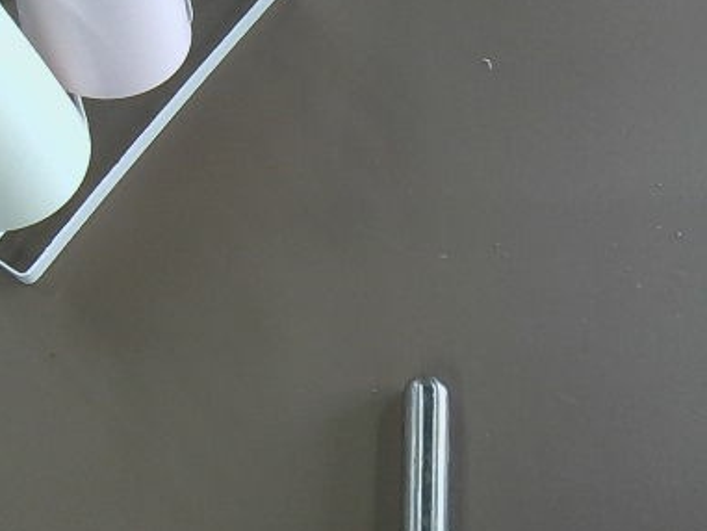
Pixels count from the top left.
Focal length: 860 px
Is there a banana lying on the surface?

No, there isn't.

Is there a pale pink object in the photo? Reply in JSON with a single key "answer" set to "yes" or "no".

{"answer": "yes"}

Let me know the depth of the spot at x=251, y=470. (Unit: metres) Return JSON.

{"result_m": 0.434}

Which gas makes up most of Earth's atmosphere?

Nitrogen

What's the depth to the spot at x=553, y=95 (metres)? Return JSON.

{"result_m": 0.519}

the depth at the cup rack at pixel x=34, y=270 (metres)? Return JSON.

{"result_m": 0.445}

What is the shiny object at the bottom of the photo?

It is a smooth, silver metal rod or handle with a rounded end.

